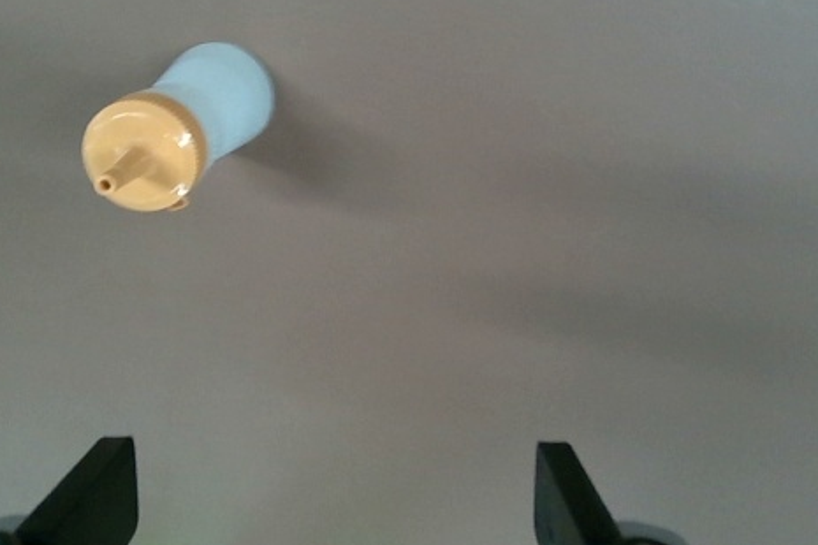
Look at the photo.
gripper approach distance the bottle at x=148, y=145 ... 153 mm
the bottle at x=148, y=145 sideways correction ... Left: 95 mm
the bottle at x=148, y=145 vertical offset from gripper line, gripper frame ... Up: 71 mm
